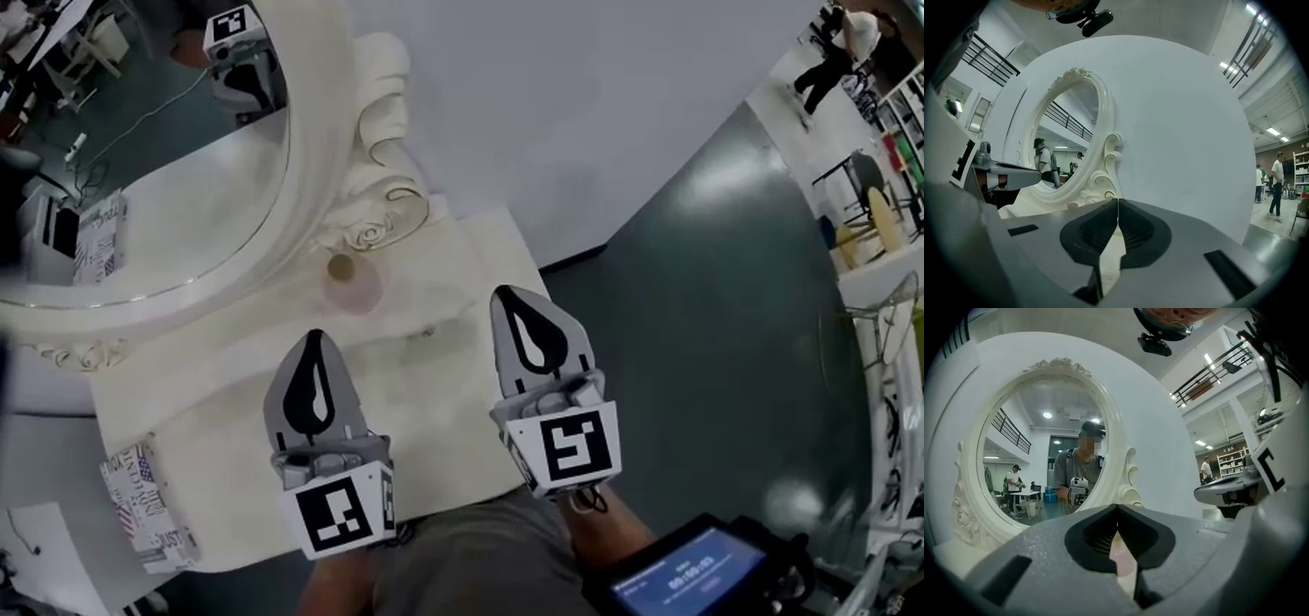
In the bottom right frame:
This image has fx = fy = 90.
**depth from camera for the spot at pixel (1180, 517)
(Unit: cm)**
around 6.2 cm

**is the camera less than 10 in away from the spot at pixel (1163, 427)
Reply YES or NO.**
NO

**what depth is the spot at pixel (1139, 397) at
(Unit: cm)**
around 43.7 cm

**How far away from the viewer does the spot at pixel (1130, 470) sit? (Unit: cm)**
around 27.4 cm

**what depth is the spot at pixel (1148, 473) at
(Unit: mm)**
around 345 mm

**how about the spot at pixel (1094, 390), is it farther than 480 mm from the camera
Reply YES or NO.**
NO

